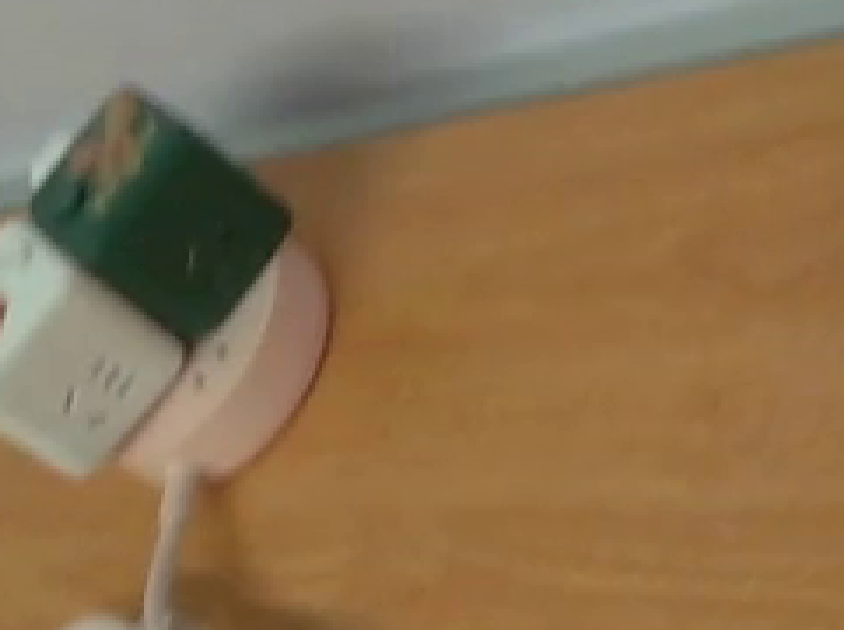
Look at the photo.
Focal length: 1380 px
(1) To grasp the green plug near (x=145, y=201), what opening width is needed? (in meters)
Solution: Best guess: 0.072 meters.
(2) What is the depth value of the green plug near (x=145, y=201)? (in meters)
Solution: The green plug near (x=145, y=201) sits about 0.425 meters away.
